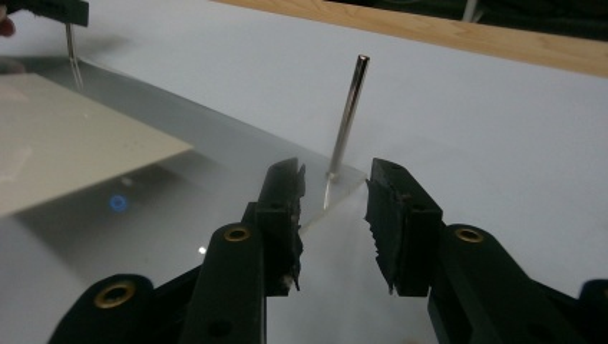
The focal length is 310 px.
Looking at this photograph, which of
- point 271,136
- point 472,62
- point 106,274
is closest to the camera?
point 106,274

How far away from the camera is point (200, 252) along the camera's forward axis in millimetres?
166

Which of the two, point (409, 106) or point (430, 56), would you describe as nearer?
point (409, 106)

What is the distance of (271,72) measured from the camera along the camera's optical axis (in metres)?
0.270

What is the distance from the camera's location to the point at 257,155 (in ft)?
0.680

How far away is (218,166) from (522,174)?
182 millimetres

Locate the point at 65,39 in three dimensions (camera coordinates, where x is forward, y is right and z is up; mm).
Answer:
(370, -285, 158)

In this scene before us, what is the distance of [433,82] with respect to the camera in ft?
0.772

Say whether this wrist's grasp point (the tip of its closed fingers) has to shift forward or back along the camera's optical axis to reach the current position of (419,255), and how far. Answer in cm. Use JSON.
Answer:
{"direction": "back", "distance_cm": 3.7}

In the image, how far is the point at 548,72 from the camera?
0.227m

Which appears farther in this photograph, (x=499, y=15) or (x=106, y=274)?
(x=499, y=15)

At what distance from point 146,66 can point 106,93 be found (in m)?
0.047

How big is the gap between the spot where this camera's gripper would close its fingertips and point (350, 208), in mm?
65

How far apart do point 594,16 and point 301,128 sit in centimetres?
190.7

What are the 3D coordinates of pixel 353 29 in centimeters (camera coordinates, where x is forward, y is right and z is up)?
(30.1, 4.8, 13.8)

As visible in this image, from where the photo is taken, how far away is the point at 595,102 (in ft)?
0.665

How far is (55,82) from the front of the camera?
0.994 feet

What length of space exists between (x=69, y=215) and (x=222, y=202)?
9.9 centimetres

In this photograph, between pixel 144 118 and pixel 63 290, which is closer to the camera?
pixel 63 290

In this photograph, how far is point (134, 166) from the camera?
213mm

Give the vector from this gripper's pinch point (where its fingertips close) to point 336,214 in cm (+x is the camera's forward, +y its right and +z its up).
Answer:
(5.9, 0.9, -1.7)

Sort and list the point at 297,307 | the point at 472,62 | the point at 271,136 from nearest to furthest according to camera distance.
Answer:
the point at 297,307
the point at 271,136
the point at 472,62

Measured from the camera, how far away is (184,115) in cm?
24.5

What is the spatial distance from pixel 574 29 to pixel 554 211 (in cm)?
174.7

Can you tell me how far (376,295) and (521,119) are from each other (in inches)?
6.02

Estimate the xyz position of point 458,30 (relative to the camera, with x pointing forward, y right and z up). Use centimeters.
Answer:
(31.6, 15.8, 14.4)

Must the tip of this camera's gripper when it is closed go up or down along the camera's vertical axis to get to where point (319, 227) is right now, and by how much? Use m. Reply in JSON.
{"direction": "down", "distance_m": 0.023}
